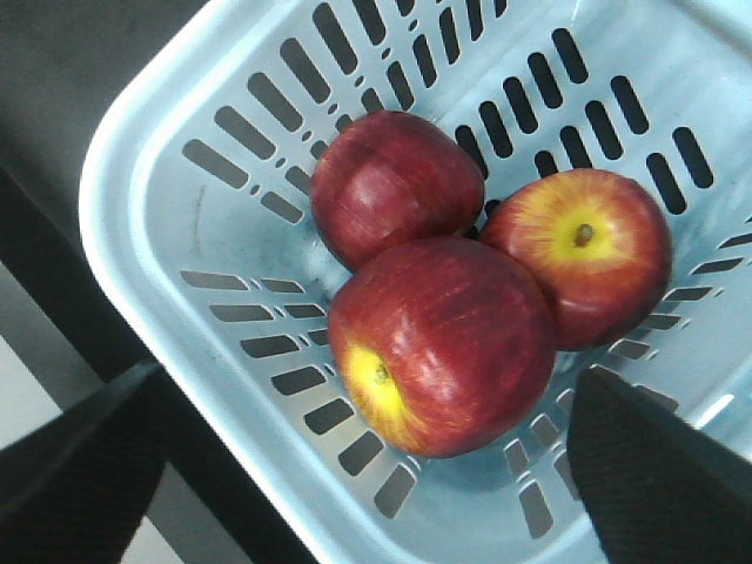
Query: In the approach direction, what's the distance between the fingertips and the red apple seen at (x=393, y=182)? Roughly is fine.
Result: 6 inches.
